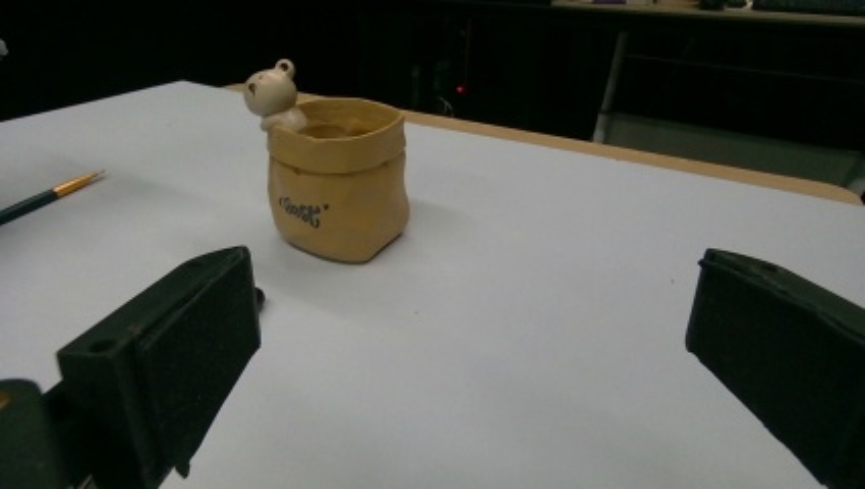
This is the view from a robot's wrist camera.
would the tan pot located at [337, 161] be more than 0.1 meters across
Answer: no
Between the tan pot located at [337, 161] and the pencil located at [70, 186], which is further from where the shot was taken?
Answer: the pencil
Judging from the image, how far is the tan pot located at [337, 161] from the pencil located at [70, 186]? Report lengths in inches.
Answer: approx. 10.0 inches
